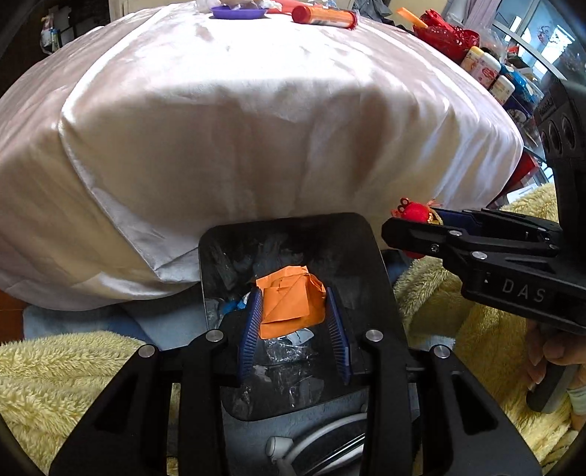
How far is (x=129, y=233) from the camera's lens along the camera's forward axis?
0.166 metres

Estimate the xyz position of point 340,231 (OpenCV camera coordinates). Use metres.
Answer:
(0.054, -0.007, 0.254)

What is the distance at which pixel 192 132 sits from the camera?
114 mm

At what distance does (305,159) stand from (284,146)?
24mm

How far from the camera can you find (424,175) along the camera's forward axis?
217mm

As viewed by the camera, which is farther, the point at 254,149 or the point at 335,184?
the point at 335,184

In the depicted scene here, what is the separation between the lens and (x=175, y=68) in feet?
0.303

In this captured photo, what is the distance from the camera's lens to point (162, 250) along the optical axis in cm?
20.9

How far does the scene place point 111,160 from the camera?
0.340 feet

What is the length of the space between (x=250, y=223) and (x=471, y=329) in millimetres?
276

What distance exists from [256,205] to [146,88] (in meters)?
0.140

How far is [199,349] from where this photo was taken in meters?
0.068

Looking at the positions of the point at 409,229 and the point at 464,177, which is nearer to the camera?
the point at 409,229

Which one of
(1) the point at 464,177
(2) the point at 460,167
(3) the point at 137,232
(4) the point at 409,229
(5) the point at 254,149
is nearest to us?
(4) the point at 409,229

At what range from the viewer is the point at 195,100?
0.098 meters

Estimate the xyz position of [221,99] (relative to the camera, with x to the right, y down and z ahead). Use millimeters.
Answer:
(-39, -75, 103)

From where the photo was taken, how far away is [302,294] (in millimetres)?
119

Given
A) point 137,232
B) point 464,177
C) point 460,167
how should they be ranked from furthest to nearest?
1. point 464,177
2. point 460,167
3. point 137,232

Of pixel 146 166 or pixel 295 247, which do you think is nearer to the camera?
pixel 146 166

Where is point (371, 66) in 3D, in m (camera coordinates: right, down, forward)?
(0.062, -0.136, 0.136)

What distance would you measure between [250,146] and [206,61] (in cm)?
6.6

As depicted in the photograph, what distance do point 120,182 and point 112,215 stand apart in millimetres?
38

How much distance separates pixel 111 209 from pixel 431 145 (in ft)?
0.930
